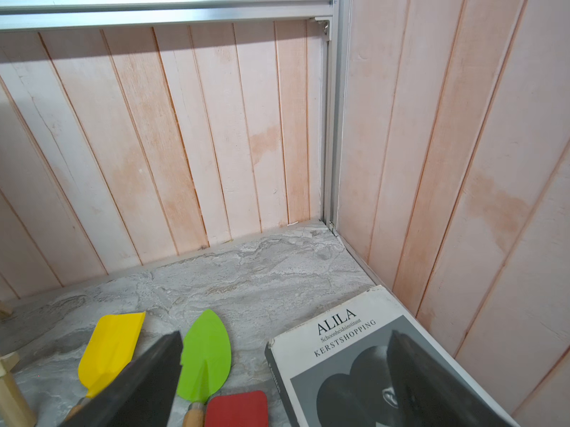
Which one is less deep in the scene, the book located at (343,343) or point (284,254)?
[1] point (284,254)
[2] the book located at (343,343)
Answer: [2]
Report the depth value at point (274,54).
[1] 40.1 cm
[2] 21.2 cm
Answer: [1]
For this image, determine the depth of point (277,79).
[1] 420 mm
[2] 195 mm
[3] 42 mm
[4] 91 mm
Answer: [1]
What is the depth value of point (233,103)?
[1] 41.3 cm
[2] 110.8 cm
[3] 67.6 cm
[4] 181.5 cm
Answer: [1]
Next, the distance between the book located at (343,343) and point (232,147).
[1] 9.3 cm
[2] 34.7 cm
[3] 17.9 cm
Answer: [2]
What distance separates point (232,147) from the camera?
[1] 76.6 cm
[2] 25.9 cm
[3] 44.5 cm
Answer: [3]
